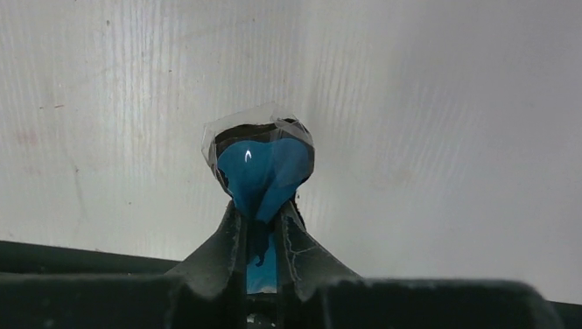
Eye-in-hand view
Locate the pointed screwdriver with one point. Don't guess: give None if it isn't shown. None
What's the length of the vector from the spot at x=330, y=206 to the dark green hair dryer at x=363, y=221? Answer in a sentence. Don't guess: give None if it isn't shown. None
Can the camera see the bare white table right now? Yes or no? yes
